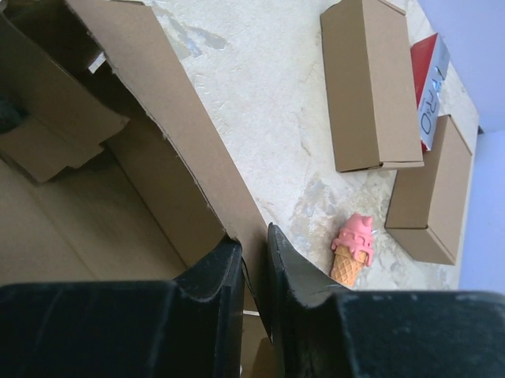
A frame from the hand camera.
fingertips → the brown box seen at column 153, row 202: 8.4cm
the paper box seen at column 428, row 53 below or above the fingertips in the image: above
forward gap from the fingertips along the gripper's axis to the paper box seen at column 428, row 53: 34.6cm
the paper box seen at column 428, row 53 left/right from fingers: 24.0cm right
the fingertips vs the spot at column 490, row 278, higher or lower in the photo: higher
